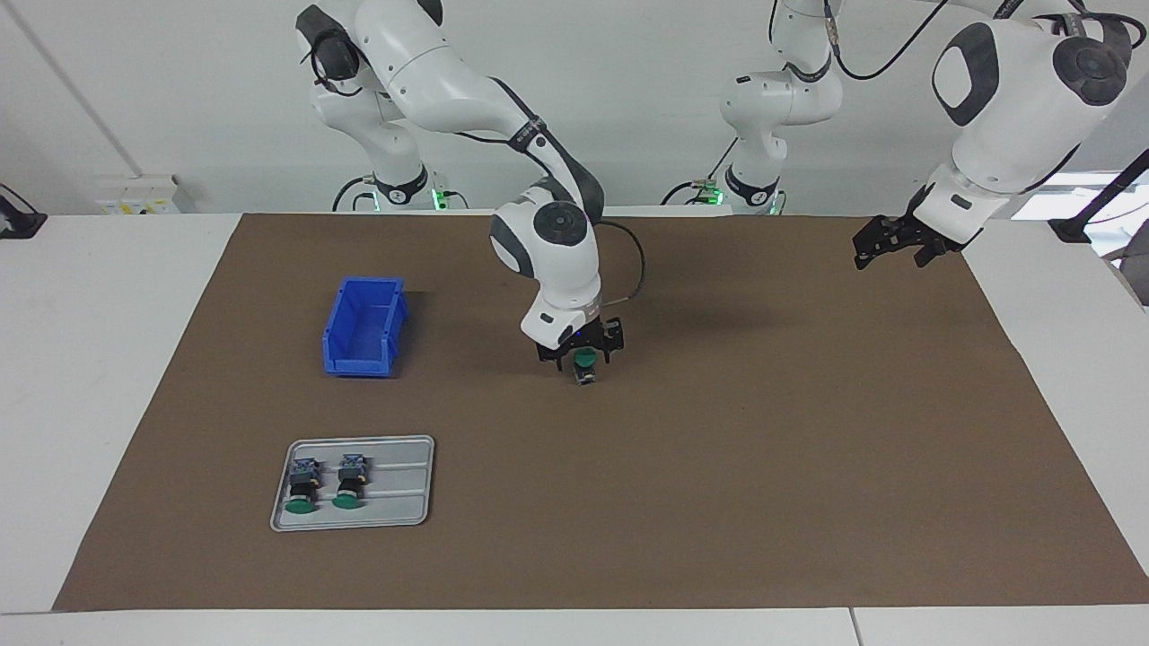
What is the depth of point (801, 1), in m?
0.970
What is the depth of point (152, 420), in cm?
93.4
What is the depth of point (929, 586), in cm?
80.6
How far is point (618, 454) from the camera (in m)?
0.918
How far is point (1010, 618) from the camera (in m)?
0.789
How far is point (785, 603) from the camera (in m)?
0.788
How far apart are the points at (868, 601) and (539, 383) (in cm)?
59.8
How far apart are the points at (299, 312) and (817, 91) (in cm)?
110.6
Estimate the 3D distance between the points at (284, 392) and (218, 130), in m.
1.212
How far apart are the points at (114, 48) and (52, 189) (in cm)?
71.2
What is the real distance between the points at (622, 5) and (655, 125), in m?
0.393
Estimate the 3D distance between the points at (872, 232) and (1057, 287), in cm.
75.7
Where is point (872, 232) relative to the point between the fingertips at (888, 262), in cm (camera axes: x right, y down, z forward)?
-6.6, -3.0, -8.0
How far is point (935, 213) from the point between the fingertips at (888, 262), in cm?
21.0
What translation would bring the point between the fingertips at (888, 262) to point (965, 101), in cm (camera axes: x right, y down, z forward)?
-4.5, -14.6, -22.4
